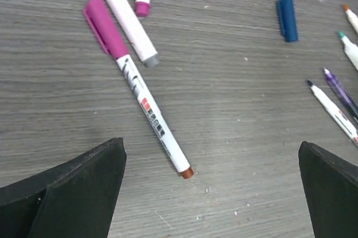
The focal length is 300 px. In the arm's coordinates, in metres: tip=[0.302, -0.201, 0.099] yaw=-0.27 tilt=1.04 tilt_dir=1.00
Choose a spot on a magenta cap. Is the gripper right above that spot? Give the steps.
Magenta cap: pixel (104, 27)
Spot straight below the gripper: (166, 144)
Error right in the image: about -0.047 m
Error up in the image: about 0.078 m
Image right, in the arm's axes = (cos(yaw), sin(yaw)) = (cos(-0.27), sin(-0.27)) = (0.964, -0.267)
Image up, in the arm's axes = (-sin(yaw), cos(yaw)) = (0.267, 0.964)
Move = error right * image right + error up * image up = -0.047 * (0.964, -0.267) + 0.078 * (0.267, 0.964) = (-0.024, 0.088) m
Target = tip + move = (0.302, -0.201) + (-0.024, 0.088) = (0.278, -0.113) m
Distance to move = sqrt((-0.024)^2 + 0.088^2) = 0.091 m
Lined up (within 0.02 m)? 0.091 >= 0.02, so no
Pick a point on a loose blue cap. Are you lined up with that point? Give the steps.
Loose blue cap: pixel (286, 17)
Spot straight below the gripper: (166, 144)
Error right in the image: about 0.107 m
Error up in the image: about 0.113 m
Image right, in the arm's axes = (cos(yaw), sin(yaw)) = (cos(-0.27), sin(-0.27)) = (0.964, -0.267)
Image up, in the arm's axes = (-sin(yaw), cos(yaw)) = (0.267, 0.964)
Move = error right * image right + error up * image up = 0.107 * (0.964, -0.267) + 0.113 * (0.267, 0.964) = (0.133, 0.080) m
Target = tip + move = (0.302, -0.201) + (0.133, 0.080) = (0.435, -0.121) m
Distance to move = sqrt(0.133^2 + 0.080^2) = 0.155 m
Lined up (within 0.02 m)? 0.155 >= 0.02, so no
